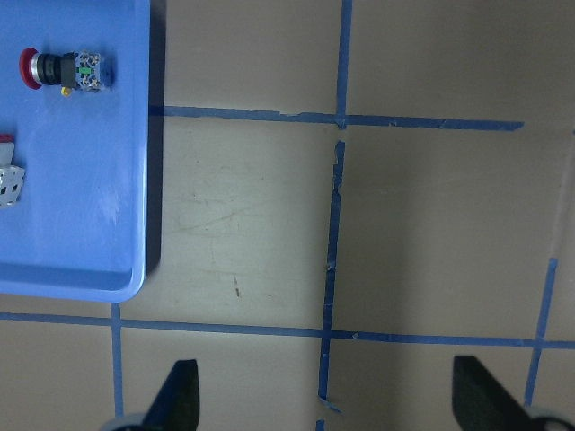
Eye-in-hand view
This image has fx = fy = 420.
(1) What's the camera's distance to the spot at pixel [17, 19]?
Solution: ~41.2 centimeters
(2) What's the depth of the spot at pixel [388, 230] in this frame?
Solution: ~44.9 centimeters
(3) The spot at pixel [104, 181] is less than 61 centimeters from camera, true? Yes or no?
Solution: yes
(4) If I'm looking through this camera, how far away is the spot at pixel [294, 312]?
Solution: ~47.1 centimeters
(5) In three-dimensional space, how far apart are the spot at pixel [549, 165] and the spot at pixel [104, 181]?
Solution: ~46.8 centimeters
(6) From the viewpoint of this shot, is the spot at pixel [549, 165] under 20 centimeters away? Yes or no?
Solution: no
